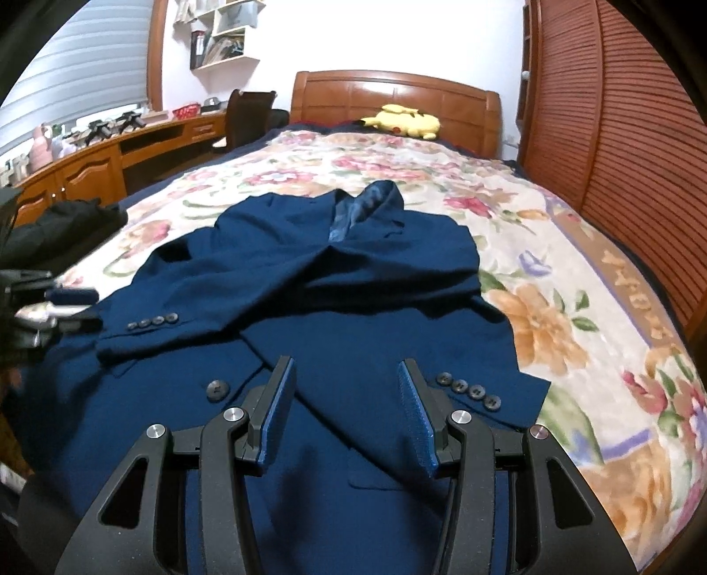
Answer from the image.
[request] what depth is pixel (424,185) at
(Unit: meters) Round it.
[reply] 0.70 m
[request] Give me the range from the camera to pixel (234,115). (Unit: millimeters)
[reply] 1072 mm
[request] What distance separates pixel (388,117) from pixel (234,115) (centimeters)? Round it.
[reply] 88 cm
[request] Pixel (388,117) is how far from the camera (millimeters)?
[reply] 1364 mm
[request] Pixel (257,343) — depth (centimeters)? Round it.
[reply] 21 cm
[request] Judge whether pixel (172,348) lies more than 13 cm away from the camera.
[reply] Yes
